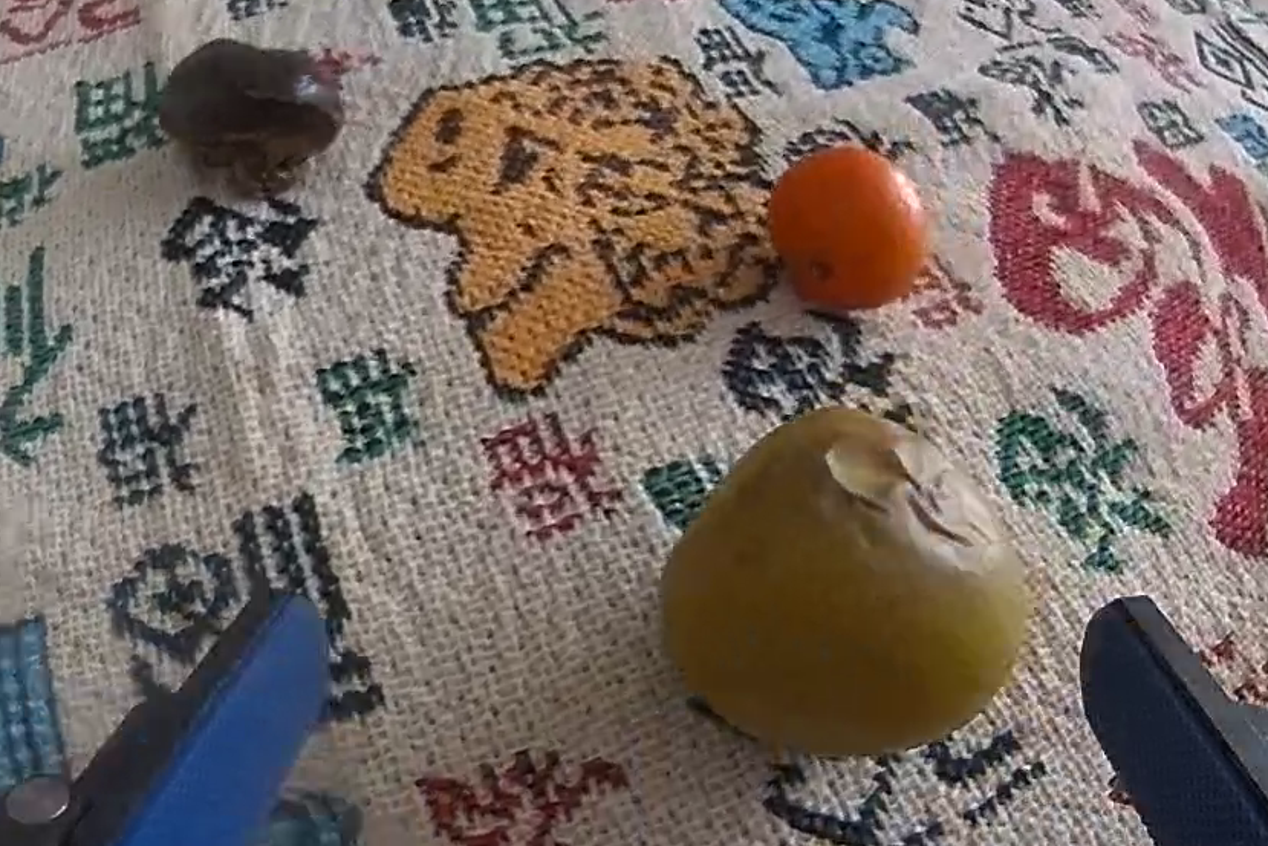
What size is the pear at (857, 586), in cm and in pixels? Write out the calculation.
True span ≈ 4.7 cm
Opposite edges: (732, 725), (962, 473)
Span in the image = √((962 − 732)² + (725 − 473)²) = 341 px
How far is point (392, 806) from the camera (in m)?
0.12
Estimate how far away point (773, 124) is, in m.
0.23
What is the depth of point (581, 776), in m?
0.13
